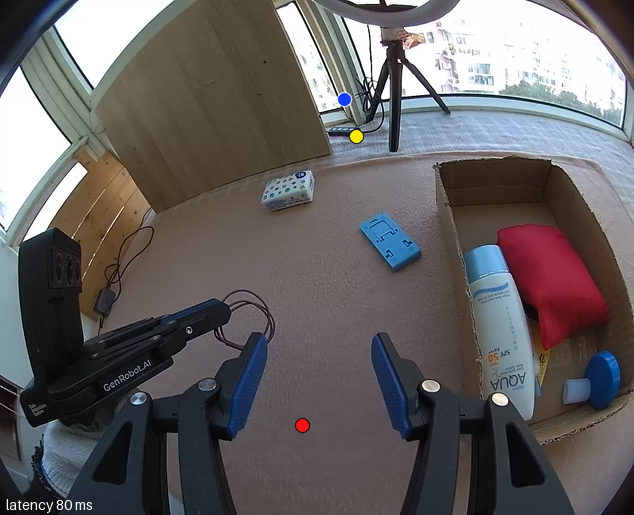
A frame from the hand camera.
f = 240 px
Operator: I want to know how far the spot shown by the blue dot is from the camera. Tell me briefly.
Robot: Depth: 15.6 inches.
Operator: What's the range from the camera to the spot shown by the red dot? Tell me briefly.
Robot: It's 7.5 inches away.
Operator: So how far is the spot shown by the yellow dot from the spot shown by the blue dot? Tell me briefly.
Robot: It comes to 3.6 inches.
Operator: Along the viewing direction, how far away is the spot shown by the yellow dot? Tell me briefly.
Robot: 15.9 inches from the camera.
